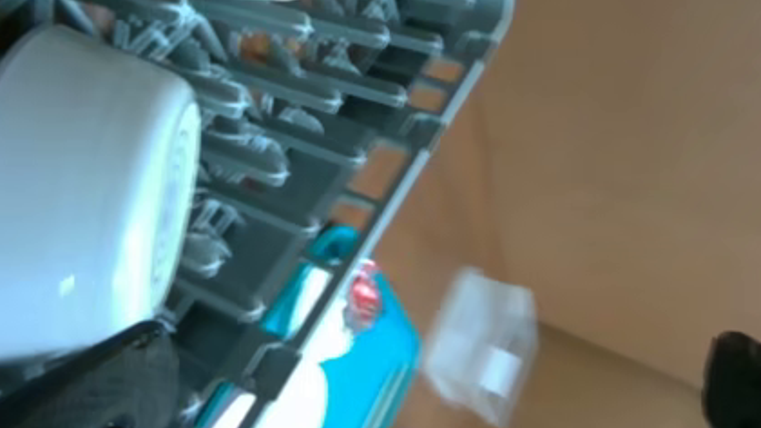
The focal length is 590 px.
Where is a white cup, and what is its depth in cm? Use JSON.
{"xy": [71, 182], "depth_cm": 18.1}
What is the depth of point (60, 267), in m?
0.187
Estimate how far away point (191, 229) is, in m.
0.358
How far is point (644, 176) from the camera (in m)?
0.752
